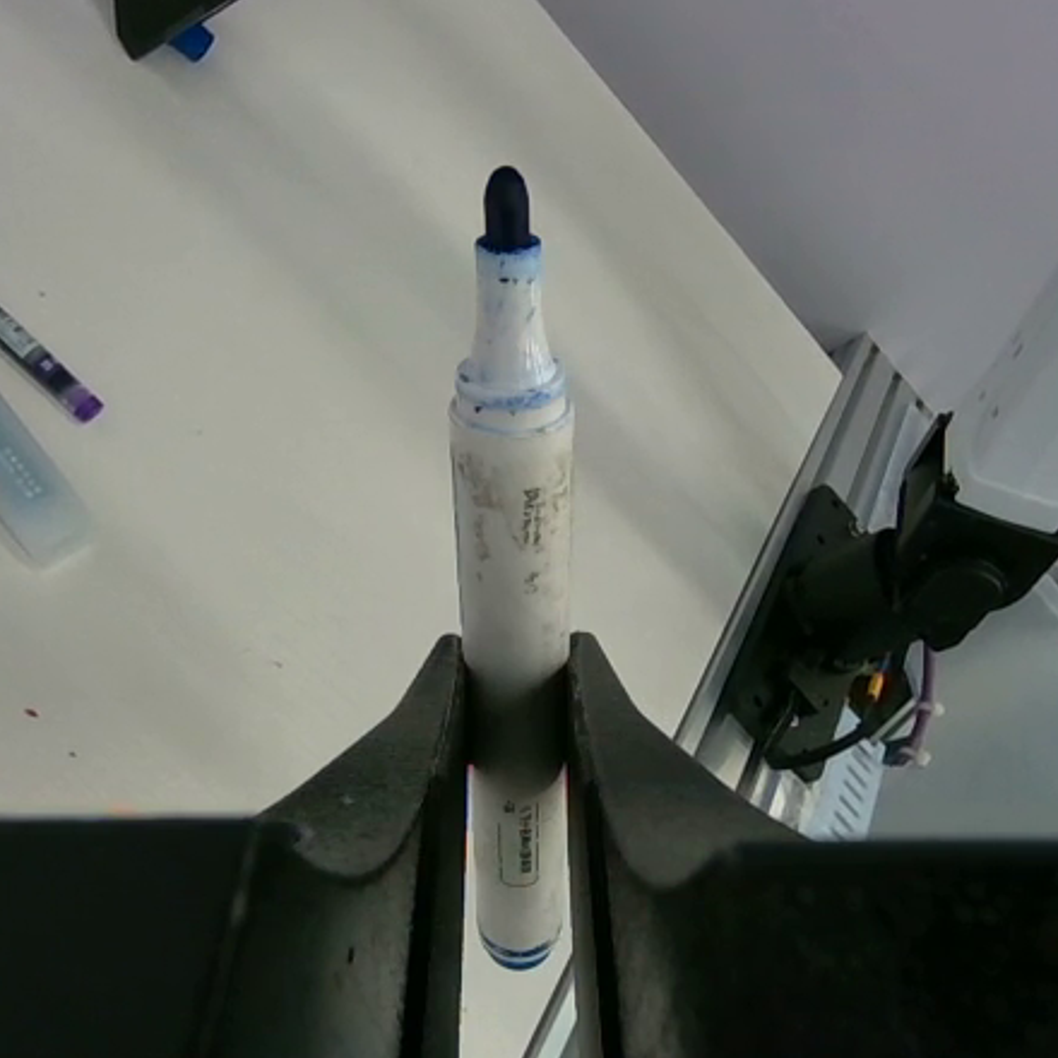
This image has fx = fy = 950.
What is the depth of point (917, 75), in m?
0.63
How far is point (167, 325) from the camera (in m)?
0.36
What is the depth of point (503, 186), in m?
0.09
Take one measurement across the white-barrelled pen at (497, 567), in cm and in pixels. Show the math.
Physical size ≈ 1.4 cm
Opposite edges: (458, 567), (568, 567)
Apparent size = 568 - 458 = 110 px
